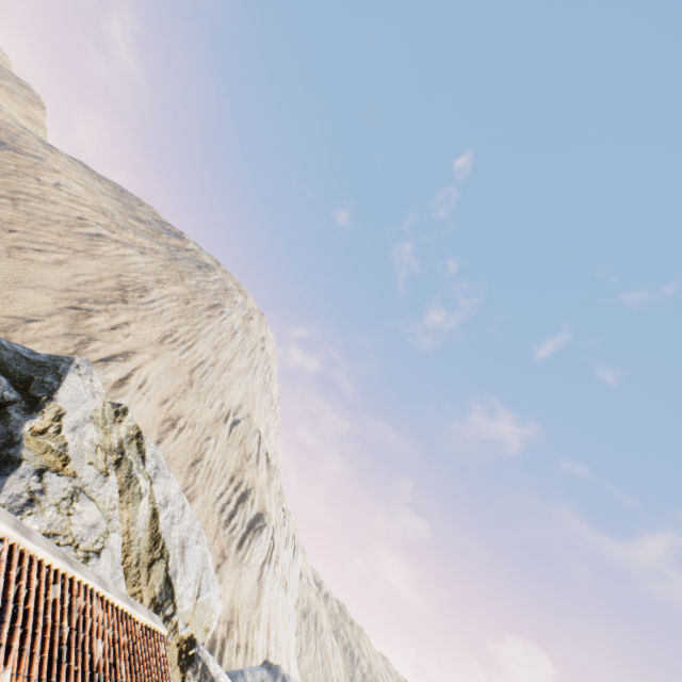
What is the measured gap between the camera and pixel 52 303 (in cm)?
3075

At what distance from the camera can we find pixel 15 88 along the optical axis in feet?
253

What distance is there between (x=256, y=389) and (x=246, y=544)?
34.0 metres

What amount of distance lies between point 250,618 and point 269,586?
5.95 meters

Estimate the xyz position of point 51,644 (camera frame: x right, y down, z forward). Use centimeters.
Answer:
(-349, 366, 411)

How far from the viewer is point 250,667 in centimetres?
1606

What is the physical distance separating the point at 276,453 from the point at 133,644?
71266mm

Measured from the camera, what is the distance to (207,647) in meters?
25.8

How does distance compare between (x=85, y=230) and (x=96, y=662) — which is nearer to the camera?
(x=96, y=662)

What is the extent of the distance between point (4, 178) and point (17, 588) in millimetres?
48814

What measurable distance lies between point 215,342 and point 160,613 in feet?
153

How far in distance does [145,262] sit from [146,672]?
52970 millimetres

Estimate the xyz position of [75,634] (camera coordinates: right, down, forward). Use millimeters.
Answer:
(-3603, 3978, 4621)

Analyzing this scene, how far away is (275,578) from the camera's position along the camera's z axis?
41.2 m

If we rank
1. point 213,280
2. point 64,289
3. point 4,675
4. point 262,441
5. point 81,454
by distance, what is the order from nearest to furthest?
point 4,675, point 81,454, point 64,289, point 262,441, point 213,280

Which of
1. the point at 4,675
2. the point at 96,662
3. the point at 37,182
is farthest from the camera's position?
the point at 37,182

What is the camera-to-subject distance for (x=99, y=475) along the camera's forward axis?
40.2 feet

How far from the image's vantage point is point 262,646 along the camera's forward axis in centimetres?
3241

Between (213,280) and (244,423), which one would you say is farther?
(213,280)

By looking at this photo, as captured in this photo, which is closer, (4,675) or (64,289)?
(4,675)

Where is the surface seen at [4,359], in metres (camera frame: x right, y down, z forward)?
(-13.63, 0.76, 13.82)

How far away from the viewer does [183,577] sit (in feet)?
44.7

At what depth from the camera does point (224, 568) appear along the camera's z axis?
106 feet
